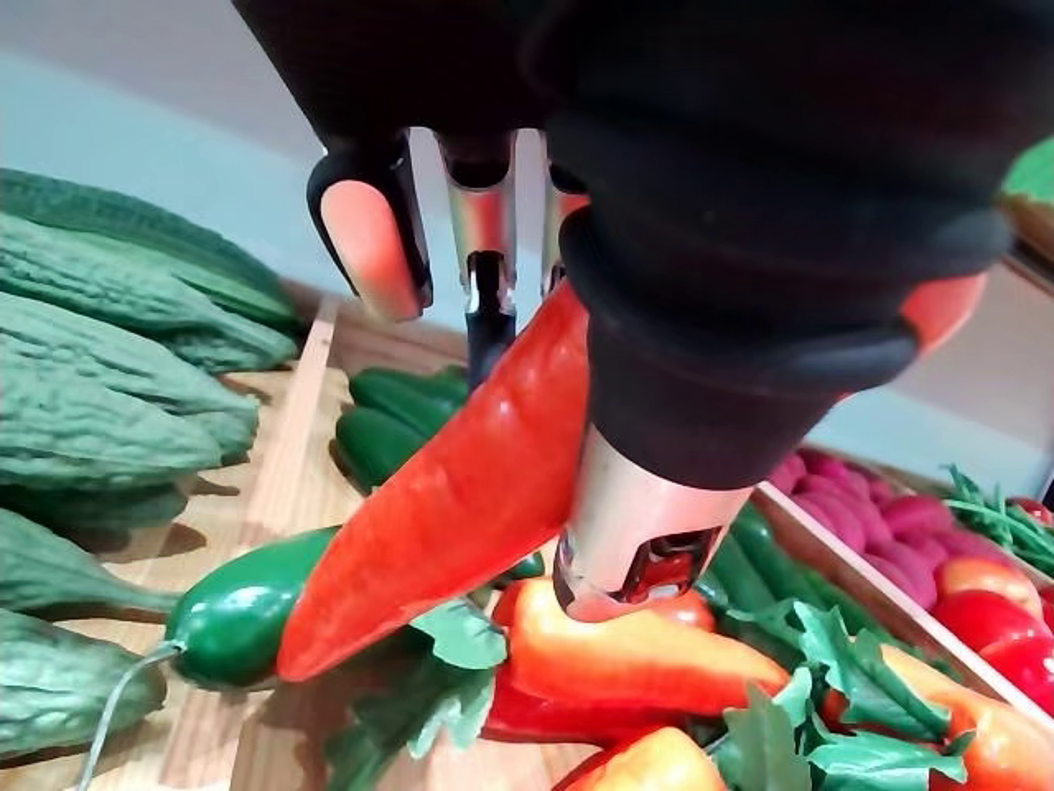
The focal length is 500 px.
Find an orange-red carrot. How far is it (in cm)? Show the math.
Location: (442, 496)
Edge pixels: (405, 463), (515, 562)
Span in pixels = sqrt((515 - 405)**2 + (562 - 463)**2) = 148 px
Physical span ~ 3.6 cm
Distance from the camera = focal length * physical span / span in pixels = 500 * 3.6 / 148 = 12.2 cm
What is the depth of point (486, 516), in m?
0.11
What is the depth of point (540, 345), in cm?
9.3
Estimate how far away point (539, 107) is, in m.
0.09
